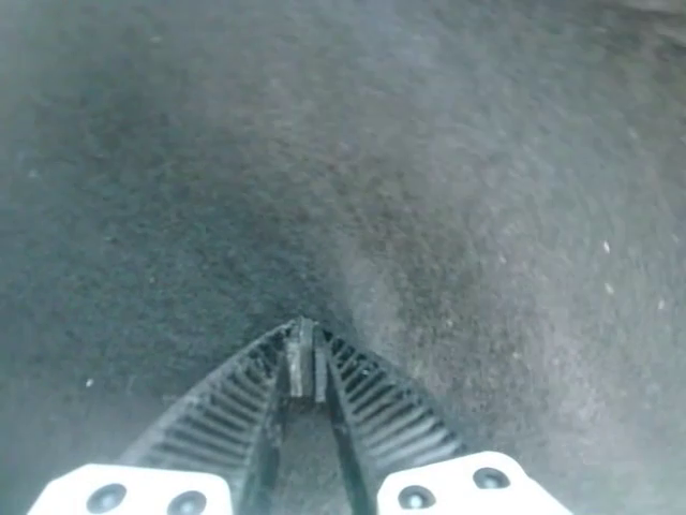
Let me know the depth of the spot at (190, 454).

85 millimeters.

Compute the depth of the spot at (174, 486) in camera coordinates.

74 millimeters.

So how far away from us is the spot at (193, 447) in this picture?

86 millimeters.

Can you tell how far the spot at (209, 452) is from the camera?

86 millimeters.

